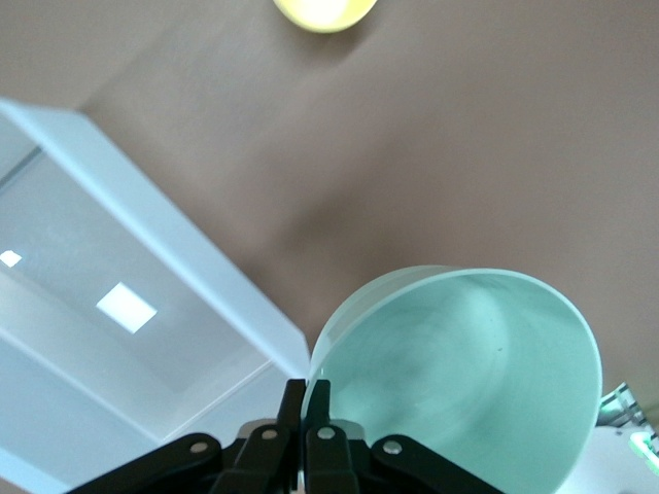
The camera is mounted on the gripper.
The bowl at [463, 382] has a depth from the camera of 192 mm.
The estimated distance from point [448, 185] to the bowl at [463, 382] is 239 mm.
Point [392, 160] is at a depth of 373 mm.
